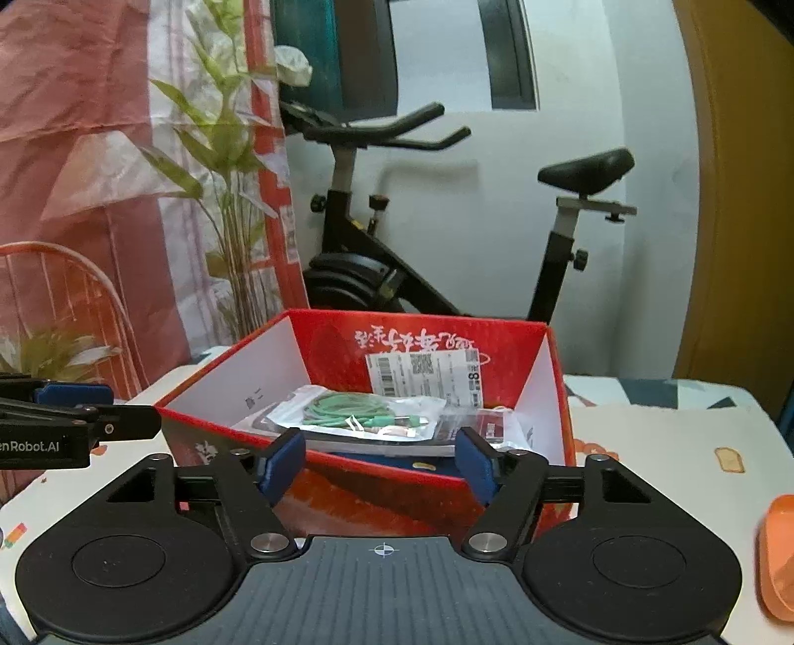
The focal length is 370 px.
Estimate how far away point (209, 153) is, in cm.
58.5
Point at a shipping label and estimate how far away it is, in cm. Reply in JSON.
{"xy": [422, 372], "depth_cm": 40.2}
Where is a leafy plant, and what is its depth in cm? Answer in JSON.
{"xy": [224, 149], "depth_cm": 61.4}
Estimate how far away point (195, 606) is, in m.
0.040
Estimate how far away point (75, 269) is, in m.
0.380
